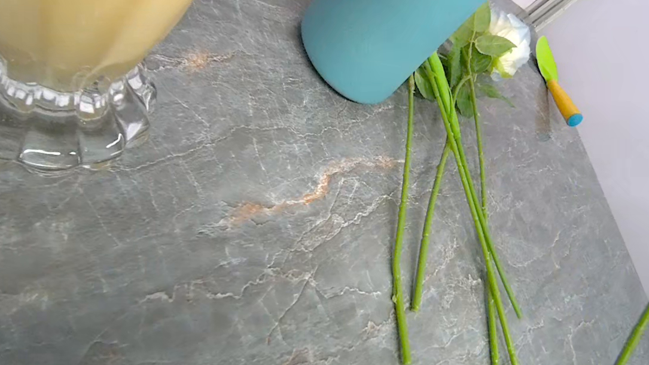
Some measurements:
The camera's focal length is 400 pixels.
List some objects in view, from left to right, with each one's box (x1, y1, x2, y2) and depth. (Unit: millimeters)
white rose: [487, 8, 531, 80]; 514 mm
green spatula: [535, 36, 583, 127]; 749 mm

